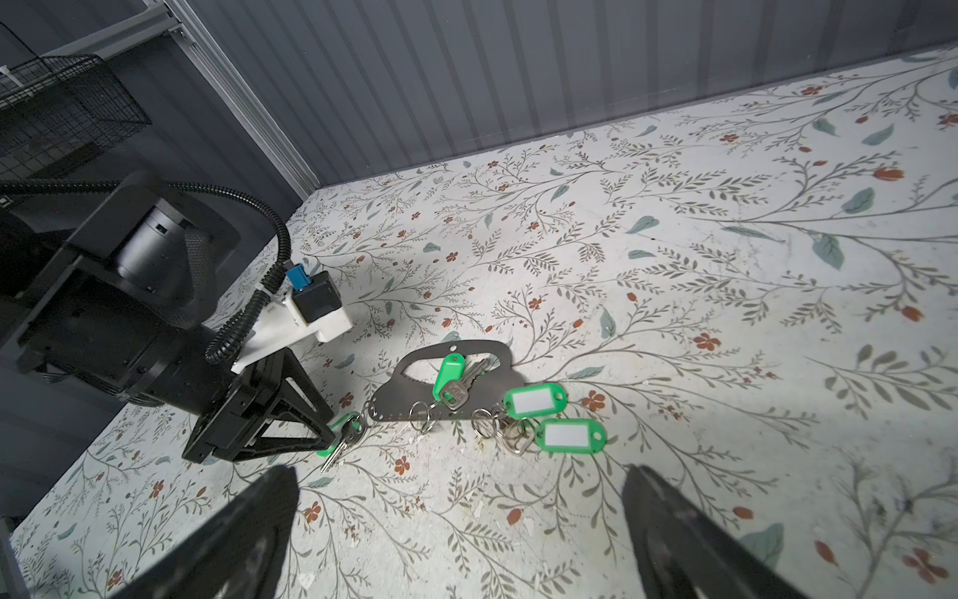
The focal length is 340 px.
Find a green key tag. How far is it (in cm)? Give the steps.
Location: (564, 435)
Edges: (535, 435), (605, 436)
Span in pixels = √((605 − 535)² + (436 − 435)²) = 70 px
Physical span ≈ 4.9 cm
Depth = focal length × physical span ÷ span in pixels = 340 × 4.9 ÷ 70 = 23.8 cm
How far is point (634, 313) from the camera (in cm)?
28.1
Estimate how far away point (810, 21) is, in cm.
36.9
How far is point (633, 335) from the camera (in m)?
0.270
